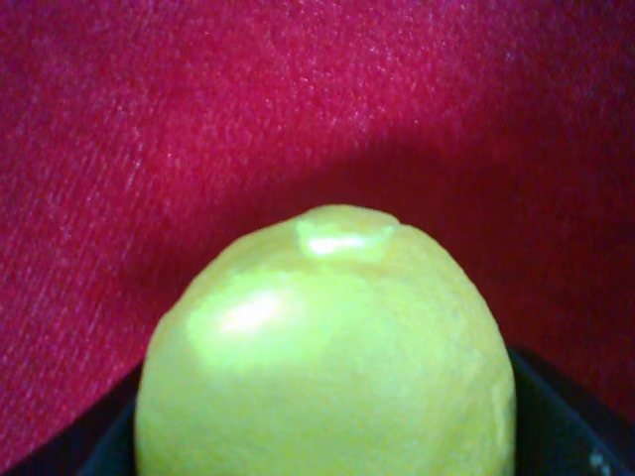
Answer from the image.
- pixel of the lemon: <327, 348>
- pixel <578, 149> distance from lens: 124 millimeters
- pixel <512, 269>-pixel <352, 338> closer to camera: pixel <352, 338>
